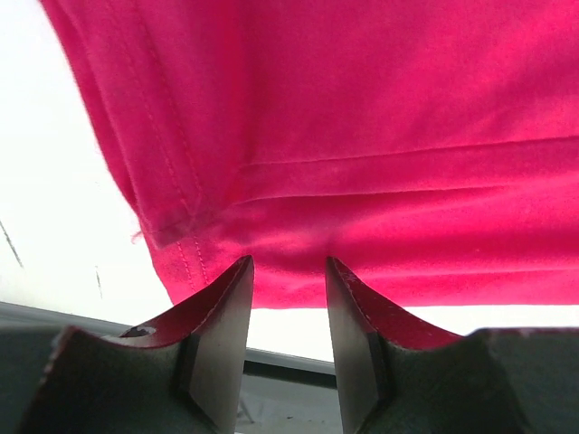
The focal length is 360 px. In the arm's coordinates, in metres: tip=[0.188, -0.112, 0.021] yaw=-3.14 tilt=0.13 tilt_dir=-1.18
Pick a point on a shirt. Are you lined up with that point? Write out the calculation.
Shirt: pixel (362, 108)
Going straight down, the gripper lands at: (284, 256)
Offset right in the picture ≈ 0.024 m
Offset up in the picture ≈ 0.068 m
Picture right, in the arm's axes = (cos(yaw), sin(yaw)) = (cos(-3.14), sin(-3.14)) = (-1.000, -0.002)
Picture up, in the arm's axes = (-sin(yaw), cos(yaw)) = (0.002, -1.000)
Move = offset right · picture right + offset up · picture up = 0.024 · (-1.000, -0.002) + 0.068 · (0.002, -1.000) = (-0.024, -0.068) m
Goal = tip + move = (0.188, -0.112) + (-0.024, -0.068) = (0.164, -0.180) m
Length of the move = √((-0.024)² + (-0.068)²) = 0.072 m
Lined up (within 0.02 m)? 0.072 ≥ 0.02, so no
